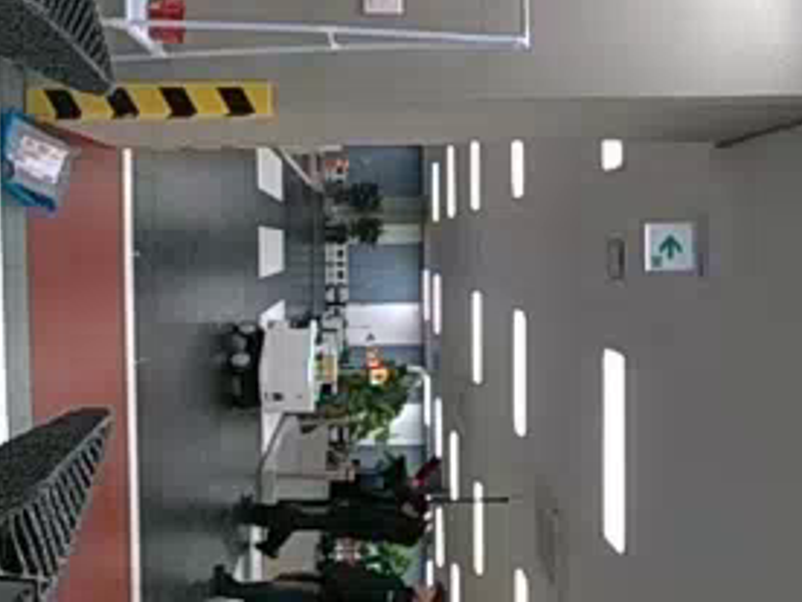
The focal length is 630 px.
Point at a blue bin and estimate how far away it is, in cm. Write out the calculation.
Location: (36, 164)
Edge pixels: (36, 126), (36, 207)
Size in pixels = 207 - 126 = 81 px
Real size ~ 25.3 cm
Depth = focal length * real size / size in pixels = 630 * 25.3 / 81 = 196.8 cm
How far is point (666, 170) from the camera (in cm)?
330.0
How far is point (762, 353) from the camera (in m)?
2.53
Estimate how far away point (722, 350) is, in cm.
280.1
